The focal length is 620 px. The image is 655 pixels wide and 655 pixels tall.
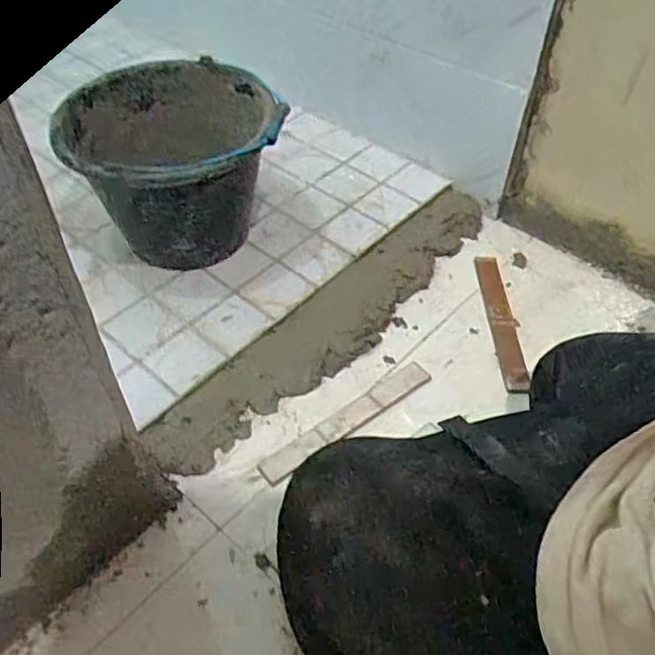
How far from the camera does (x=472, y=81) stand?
0.95 meters

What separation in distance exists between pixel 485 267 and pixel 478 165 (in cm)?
35.8

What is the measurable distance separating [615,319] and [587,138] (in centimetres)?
25.3

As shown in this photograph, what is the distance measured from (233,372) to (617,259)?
57.1 cm

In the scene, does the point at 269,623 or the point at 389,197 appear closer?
the point at 269,623

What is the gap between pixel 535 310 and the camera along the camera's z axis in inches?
34.97

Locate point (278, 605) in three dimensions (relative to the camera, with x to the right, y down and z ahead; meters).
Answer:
(-0.047, 0.268, 0.595)

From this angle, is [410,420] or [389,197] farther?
[389,197]

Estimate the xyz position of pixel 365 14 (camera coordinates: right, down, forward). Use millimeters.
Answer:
(43, -348, 687)

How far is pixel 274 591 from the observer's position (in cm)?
60.6

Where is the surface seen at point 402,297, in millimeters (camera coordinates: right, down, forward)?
(107, -42, 874)

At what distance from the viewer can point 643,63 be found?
0.74m

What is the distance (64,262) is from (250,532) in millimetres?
366

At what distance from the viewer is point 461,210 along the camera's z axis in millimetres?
986

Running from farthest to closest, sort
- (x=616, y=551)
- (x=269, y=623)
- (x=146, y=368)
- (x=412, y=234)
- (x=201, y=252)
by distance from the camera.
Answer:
1. (x=412, y=234)
2. (x=201, y=252)
3. (x=146, y=368)
4. (x=269, y=623)
5. (x=616, y=551)

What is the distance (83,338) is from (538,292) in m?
0.67

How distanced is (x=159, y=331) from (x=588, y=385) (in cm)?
51.1

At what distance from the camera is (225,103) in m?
0.86

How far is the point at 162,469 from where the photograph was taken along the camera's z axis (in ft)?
2.25

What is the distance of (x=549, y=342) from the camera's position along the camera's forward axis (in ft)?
2.78

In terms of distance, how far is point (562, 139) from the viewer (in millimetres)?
856

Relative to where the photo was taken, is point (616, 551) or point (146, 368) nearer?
point (616, 551)

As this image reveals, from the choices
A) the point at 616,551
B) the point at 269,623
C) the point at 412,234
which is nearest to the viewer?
the point at 616,551
